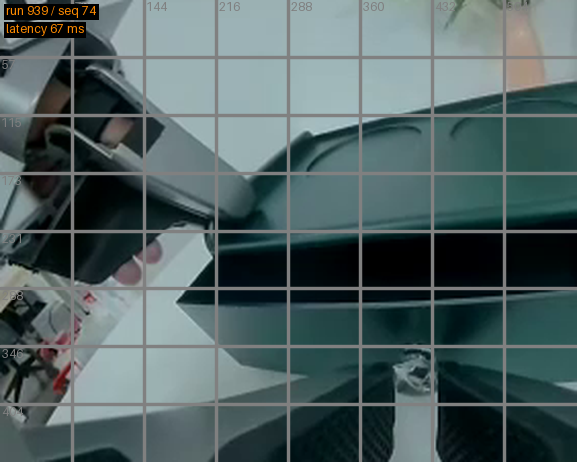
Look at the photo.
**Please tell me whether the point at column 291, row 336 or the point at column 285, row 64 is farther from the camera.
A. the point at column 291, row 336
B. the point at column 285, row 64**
B. the point at column 285, row 64

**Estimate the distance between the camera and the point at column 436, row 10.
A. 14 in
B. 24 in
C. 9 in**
A. 14 in

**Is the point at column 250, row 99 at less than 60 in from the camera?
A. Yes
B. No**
A. Yes

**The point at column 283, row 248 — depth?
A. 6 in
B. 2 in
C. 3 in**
A. 6 in

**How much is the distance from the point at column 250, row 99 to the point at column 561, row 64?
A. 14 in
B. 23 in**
B. 23 in

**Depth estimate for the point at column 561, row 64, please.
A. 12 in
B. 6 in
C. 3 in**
A. 12 in

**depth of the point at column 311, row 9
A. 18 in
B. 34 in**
A. 18 in

